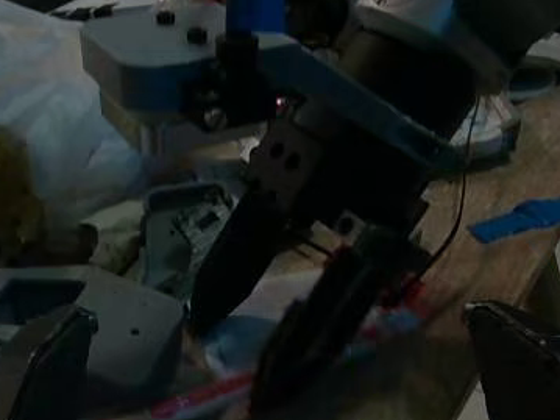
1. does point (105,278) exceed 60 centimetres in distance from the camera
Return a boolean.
False
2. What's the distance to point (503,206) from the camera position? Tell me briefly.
About 32 centimetres.
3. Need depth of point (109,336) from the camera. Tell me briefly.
The depth is 24 centimetres.
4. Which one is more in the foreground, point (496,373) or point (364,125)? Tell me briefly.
Closer: point (496,373)
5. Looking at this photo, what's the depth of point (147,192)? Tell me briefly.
Depth: 33 centimetres.
